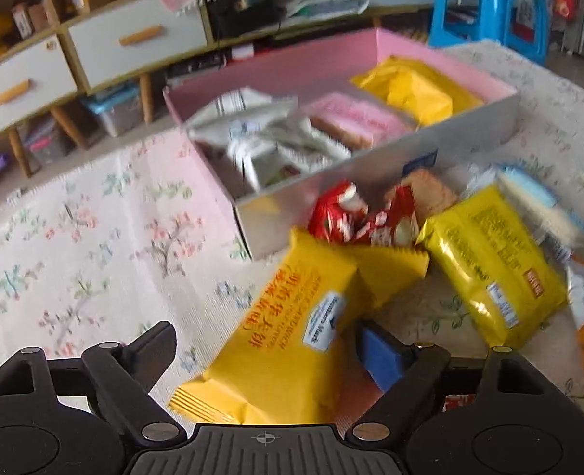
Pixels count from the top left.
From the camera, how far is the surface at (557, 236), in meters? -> 0.174 meters
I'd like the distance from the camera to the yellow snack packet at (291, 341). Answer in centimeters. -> 13.6 centimeters
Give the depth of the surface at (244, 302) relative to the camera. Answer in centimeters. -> 19.4 centimeters
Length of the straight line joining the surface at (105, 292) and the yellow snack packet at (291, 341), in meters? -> 0.139 meters
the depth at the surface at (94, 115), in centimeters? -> 98.5 centimeters
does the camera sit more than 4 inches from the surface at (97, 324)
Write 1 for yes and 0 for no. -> 1
